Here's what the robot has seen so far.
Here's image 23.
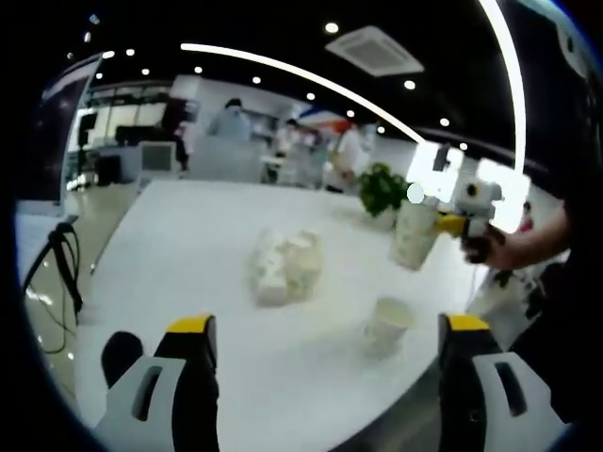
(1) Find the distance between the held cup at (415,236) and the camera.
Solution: about 0.24 m
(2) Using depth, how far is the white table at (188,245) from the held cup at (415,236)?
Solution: about 0.47 m
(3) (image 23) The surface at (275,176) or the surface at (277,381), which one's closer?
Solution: the surface at (277,381)
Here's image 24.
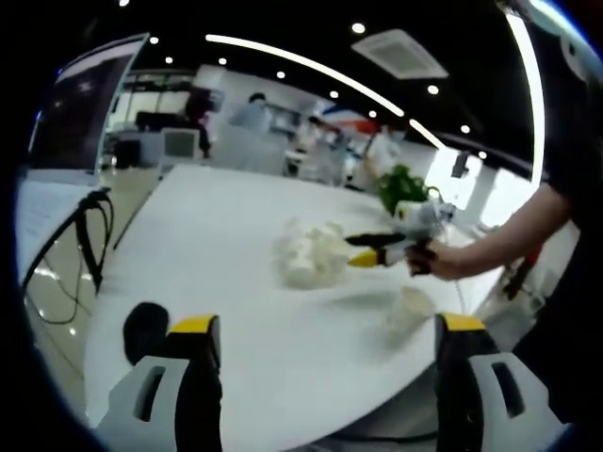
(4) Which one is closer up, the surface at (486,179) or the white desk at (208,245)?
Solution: the white desk at (208,245)
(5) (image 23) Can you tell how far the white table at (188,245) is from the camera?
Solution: about 0.41 m
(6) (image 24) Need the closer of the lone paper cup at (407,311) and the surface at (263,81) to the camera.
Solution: the lone paper cup at (407,311)
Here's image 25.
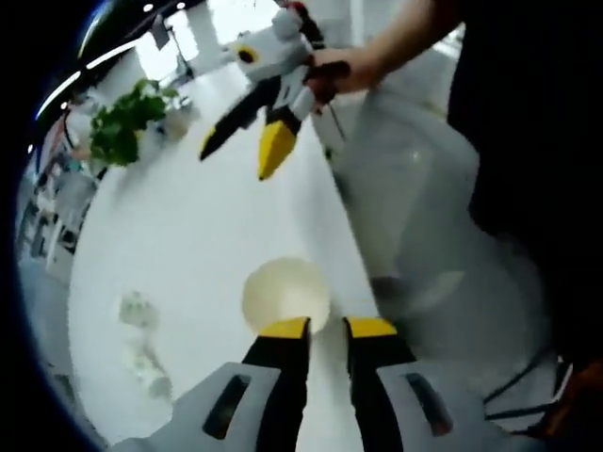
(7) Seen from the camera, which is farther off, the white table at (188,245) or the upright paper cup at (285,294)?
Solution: the white table
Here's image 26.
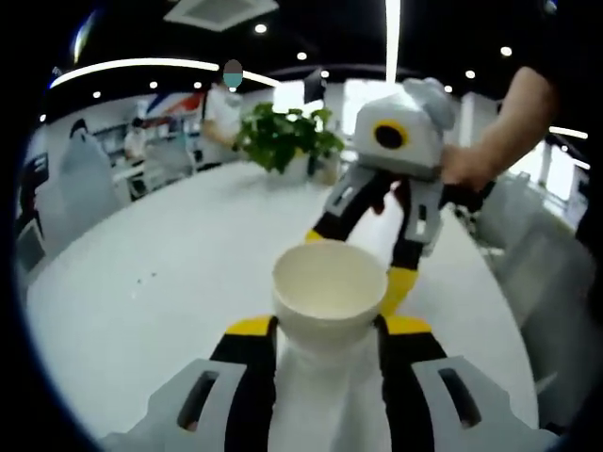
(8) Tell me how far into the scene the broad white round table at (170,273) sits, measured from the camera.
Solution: about 0.26 m
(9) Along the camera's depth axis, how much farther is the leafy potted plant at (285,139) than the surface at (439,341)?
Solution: about 0.39 m
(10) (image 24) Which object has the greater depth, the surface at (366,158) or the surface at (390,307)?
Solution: the surface at (366,158)
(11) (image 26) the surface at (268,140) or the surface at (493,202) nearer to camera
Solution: the surface at (268,140)
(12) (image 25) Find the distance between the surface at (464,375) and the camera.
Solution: about 0.13 m
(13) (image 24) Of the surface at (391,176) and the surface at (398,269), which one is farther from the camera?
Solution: the surface at (391,176)
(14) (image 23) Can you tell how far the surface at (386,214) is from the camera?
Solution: about 0.96 m
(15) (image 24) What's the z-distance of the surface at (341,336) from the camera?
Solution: about 0.28 m
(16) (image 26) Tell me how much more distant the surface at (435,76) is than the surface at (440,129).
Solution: about 2.89 m
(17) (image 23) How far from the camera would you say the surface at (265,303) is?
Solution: about 0.33 m
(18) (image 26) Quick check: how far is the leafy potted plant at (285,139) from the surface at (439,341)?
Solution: about 0.62 m
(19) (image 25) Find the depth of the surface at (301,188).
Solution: about 0.32 m
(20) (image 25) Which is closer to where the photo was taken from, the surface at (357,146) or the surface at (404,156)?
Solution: the surface at (404,156)
